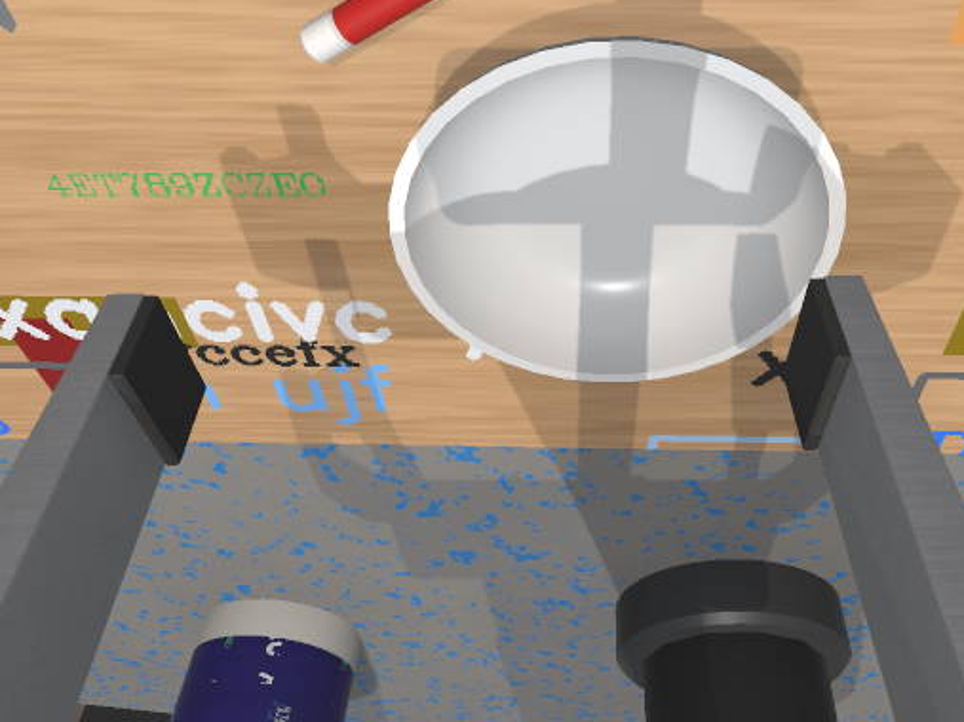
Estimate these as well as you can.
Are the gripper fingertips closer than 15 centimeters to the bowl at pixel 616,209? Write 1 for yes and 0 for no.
1
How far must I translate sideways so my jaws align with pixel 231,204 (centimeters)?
6.3 centimeters to the left.
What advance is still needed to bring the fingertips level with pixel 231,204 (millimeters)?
67 millimeters.
